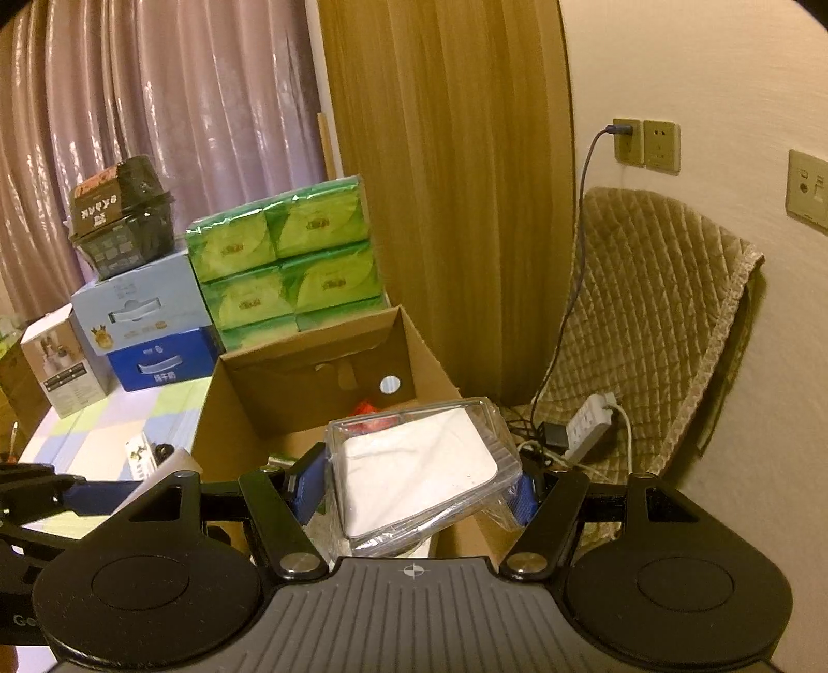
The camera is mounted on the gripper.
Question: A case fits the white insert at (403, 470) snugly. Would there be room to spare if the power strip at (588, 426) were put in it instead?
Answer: no

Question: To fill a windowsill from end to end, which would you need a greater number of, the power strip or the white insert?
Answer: the white insert

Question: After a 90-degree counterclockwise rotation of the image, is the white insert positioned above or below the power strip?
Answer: below

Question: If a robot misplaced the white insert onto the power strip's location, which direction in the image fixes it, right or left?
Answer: left

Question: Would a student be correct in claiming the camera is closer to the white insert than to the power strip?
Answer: yes

